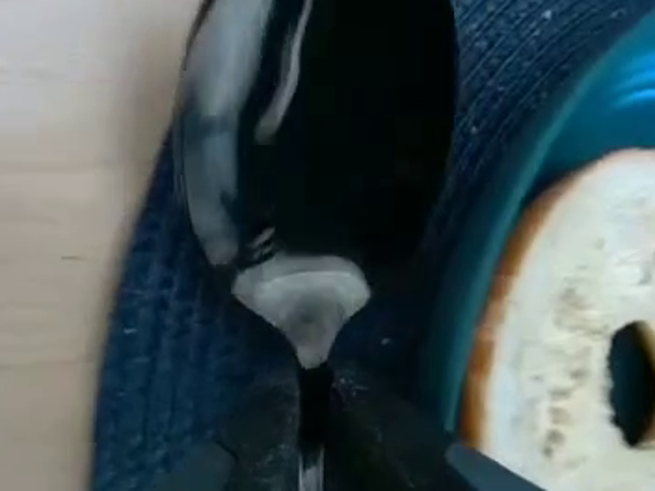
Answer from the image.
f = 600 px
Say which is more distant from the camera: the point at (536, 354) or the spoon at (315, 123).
point at (536, 354)
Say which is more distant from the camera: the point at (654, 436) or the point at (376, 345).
point at (654, 436)
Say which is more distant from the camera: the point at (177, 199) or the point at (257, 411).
point at (177, 199)
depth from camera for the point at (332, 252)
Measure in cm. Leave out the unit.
10.4
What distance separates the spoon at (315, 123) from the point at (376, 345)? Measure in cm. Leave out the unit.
4.9
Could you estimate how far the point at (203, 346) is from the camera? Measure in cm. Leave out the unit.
11.1
